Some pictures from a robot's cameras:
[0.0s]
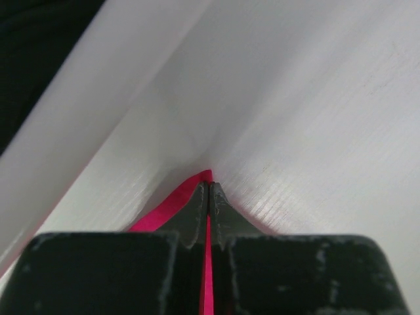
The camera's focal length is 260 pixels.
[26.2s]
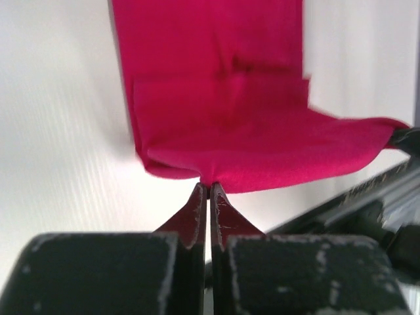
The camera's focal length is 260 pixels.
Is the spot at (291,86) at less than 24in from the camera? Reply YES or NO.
YES

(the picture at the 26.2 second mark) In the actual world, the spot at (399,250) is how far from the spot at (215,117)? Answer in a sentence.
From the spot at (399,250) to the spot at (215,117) it is 12.7in.

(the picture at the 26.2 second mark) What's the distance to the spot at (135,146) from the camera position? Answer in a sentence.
In camera coordinates, the spot at (135,146) has a depth of 9.6in.

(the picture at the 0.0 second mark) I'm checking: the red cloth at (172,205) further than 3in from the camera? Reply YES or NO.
YES

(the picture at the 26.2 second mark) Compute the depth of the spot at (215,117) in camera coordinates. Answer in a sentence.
By my estimate, the spot at (215,117) is 11.0in from the camera.

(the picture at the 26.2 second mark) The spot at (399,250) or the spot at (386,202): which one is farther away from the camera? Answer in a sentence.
Depth comparison of the spot at (399,250) and the spot at (386,202): the farther is the spot at (386,202).

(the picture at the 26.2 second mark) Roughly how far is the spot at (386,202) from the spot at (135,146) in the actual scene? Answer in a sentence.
Between the spot at (386,202) and the spot at (135,146), the distance is 20.2in.

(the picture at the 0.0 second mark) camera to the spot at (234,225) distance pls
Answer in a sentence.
The distance between the lens and the spot at (234,225) is 3.4in.

